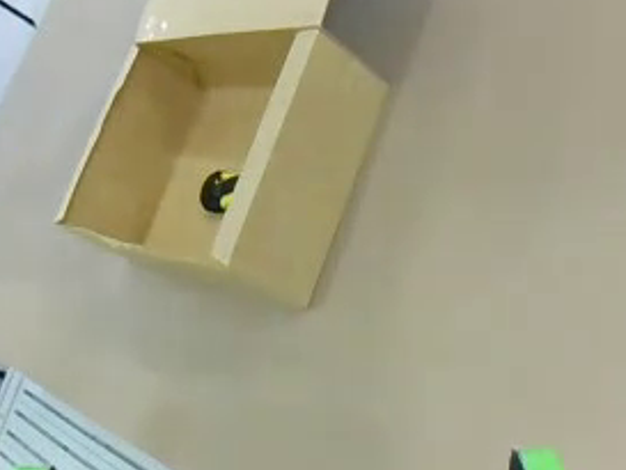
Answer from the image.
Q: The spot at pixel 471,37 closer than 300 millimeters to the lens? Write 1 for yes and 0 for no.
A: 0
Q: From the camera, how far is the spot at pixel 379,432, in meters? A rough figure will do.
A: 0.51 meters.
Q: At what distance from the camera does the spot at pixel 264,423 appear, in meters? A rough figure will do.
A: 0.58 meters.
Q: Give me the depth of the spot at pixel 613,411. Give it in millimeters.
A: 421 millimeters.
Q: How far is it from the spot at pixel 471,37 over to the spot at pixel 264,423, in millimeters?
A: 314 millimeters.
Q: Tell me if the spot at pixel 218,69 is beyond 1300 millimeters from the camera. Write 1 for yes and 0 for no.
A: 0
